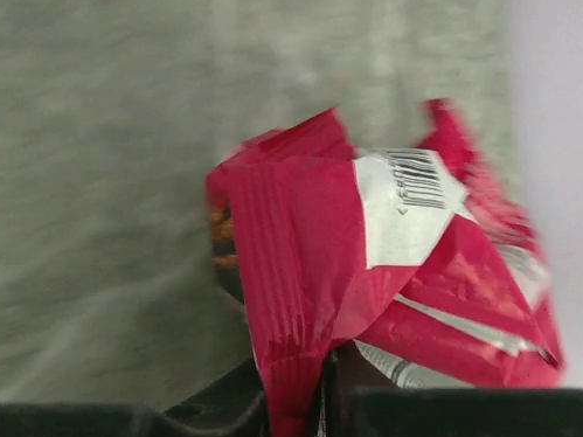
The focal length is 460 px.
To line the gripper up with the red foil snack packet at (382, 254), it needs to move 1.7cm right.
